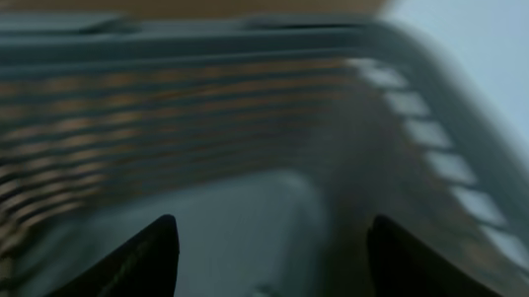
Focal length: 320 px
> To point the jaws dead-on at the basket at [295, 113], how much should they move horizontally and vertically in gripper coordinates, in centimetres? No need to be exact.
3 cm right, 9 cm down
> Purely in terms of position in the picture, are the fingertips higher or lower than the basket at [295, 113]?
lower
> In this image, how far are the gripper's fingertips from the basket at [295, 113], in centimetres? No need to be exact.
28 cm
